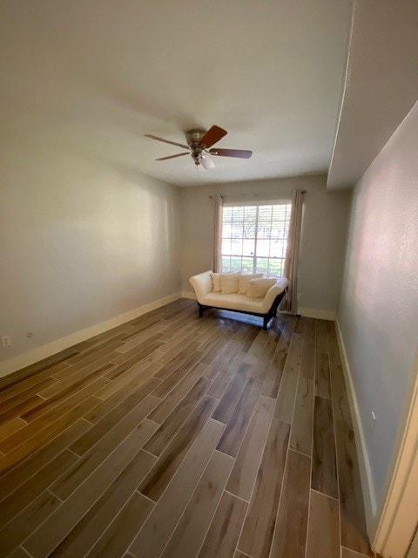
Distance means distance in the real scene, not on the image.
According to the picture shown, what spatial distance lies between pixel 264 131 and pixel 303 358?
2.62 metres

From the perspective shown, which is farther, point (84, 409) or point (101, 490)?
point (84, 409)

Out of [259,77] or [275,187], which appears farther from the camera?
[275,187]

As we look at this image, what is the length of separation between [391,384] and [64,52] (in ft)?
8.75

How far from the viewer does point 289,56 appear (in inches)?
50.3

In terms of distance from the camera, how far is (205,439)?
1.57 meters

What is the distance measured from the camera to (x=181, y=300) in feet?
16.4

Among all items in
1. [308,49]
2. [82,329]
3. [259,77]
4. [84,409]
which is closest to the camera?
[308,49]

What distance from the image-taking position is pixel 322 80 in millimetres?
1461

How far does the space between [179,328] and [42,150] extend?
2871 mm

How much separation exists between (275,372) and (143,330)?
2.08m

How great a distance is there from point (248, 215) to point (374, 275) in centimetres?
299

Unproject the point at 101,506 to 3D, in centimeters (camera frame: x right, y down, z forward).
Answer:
(-59, 125, 117)

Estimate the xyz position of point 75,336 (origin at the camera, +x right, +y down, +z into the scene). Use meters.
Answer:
(-1.85, 0.80, 2.93)

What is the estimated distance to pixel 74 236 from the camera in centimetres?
283

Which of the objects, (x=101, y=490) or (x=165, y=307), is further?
(x=165, y=307)

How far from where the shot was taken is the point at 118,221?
135 inches

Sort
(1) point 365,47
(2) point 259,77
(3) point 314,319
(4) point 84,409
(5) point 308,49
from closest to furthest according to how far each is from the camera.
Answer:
(1) point 365,47 < (5) point 308,49 < (2) point 259,77 < (4) point 84,409 < (3) point 314,319

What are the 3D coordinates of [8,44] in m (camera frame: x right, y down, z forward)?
(-1.15, -1.34, 1.21)

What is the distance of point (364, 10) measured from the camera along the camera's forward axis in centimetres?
75

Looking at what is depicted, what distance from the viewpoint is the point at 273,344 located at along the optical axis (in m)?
2.97

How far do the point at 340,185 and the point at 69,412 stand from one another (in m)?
4.31

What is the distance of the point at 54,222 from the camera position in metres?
2.59
